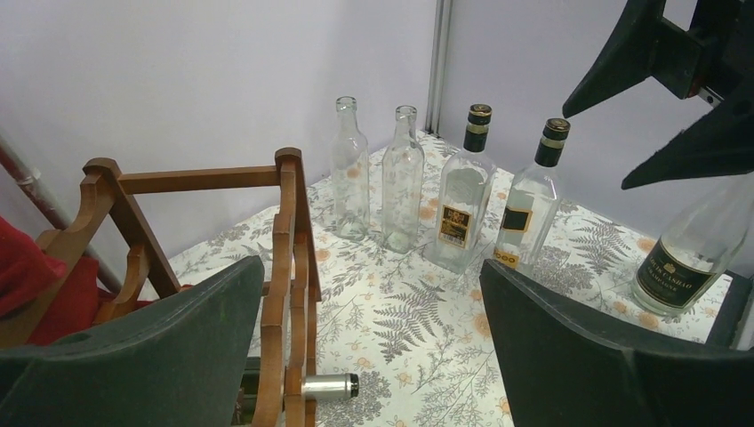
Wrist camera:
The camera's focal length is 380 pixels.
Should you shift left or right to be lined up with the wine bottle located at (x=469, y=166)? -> I'd say right.
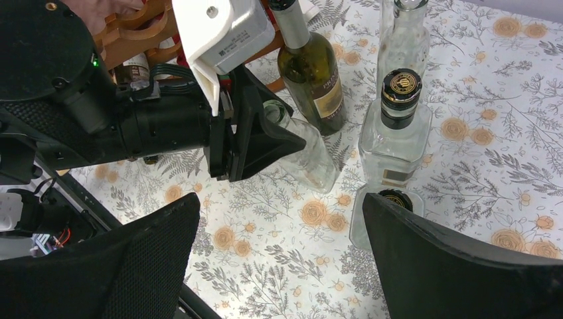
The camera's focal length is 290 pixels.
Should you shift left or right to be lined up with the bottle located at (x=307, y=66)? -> I'd say right.
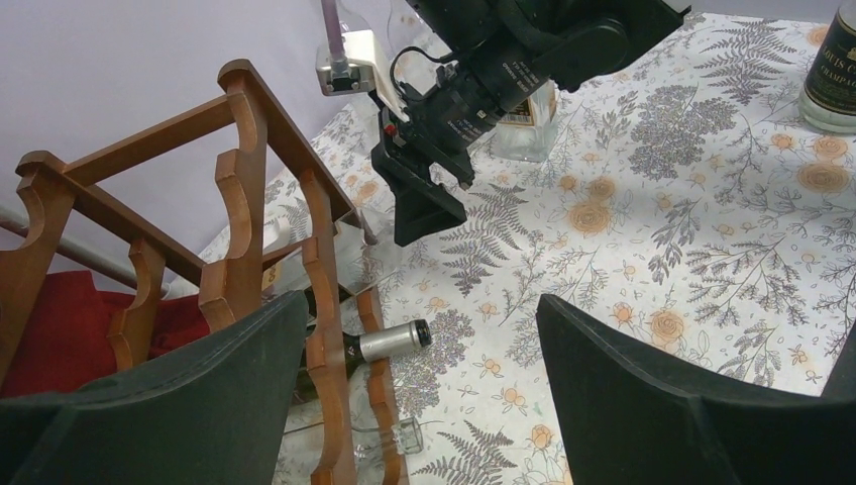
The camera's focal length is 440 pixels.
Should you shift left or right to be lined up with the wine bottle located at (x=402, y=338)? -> I'd say left.
